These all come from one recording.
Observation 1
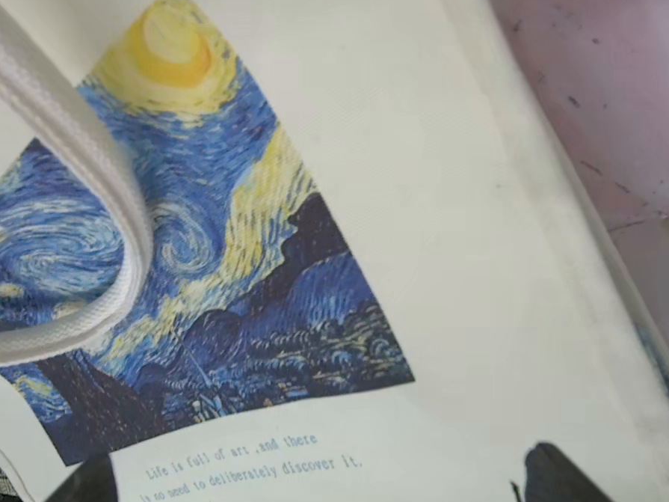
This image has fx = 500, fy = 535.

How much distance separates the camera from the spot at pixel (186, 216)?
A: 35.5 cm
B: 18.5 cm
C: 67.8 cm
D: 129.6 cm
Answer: B
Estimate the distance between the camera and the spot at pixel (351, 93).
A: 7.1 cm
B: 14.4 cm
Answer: B
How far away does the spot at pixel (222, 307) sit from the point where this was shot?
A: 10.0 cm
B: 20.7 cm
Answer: B
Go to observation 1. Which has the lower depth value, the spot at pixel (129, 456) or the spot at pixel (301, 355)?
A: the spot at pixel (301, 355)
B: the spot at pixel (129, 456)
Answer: A
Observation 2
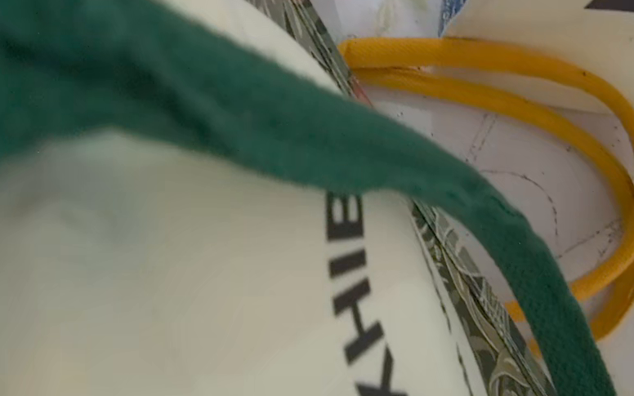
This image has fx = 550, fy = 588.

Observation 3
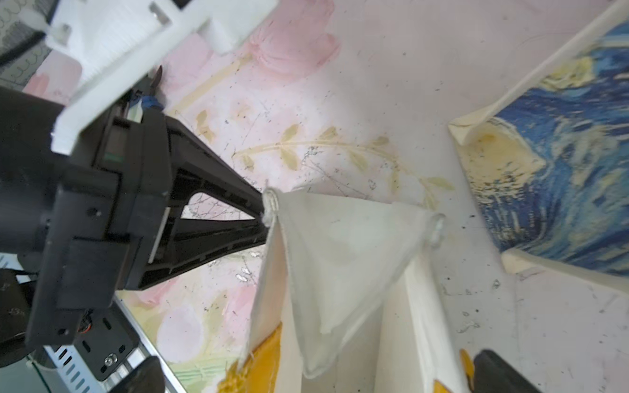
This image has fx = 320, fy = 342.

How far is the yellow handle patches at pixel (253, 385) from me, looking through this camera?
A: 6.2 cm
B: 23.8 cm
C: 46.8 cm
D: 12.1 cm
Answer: D
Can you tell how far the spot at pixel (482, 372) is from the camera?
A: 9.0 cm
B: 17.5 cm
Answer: A
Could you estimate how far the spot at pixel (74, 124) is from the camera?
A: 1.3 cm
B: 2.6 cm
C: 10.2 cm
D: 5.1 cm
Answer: C
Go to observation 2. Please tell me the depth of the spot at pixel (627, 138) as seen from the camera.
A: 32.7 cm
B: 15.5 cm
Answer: A
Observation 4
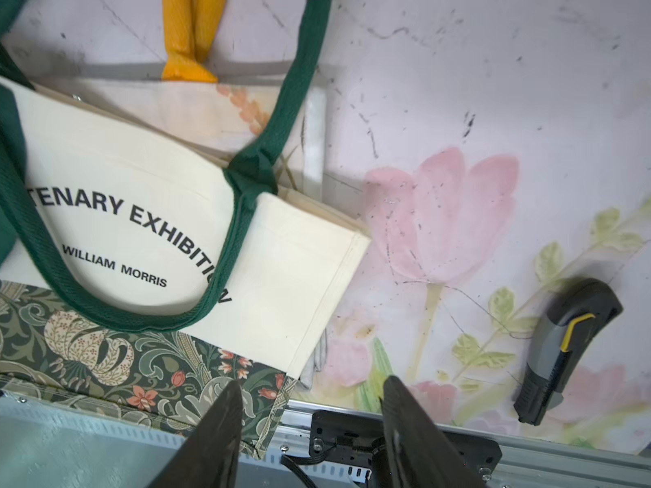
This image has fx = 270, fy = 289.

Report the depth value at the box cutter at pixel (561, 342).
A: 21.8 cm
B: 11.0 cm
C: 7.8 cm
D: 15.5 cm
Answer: A
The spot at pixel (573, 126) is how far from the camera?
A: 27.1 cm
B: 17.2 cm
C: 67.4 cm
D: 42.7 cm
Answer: B
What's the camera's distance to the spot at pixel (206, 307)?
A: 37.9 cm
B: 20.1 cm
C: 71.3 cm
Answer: B
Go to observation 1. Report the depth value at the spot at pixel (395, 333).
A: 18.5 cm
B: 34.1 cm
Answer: A
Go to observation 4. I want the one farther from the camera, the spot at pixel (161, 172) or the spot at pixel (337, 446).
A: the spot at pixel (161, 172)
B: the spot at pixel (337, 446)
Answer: B
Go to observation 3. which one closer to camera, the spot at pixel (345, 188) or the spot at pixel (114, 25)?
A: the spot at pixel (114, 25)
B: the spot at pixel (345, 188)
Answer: A
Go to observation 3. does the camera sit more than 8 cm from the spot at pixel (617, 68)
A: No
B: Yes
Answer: B
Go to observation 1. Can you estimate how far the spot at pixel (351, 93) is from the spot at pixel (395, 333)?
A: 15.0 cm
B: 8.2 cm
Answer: B
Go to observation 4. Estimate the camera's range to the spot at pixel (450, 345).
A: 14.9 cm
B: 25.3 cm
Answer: B
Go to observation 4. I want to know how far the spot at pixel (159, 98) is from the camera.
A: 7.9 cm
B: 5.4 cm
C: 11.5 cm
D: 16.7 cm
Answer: D
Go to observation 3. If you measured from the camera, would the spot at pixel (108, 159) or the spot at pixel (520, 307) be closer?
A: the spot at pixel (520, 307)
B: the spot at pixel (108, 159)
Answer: B
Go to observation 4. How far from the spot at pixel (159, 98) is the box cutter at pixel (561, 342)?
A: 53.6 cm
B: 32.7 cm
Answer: B
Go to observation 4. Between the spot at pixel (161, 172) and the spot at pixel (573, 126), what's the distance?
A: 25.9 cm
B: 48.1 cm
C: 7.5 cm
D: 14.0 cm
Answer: A
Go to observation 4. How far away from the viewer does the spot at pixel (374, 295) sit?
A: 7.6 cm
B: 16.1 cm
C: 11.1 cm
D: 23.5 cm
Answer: D
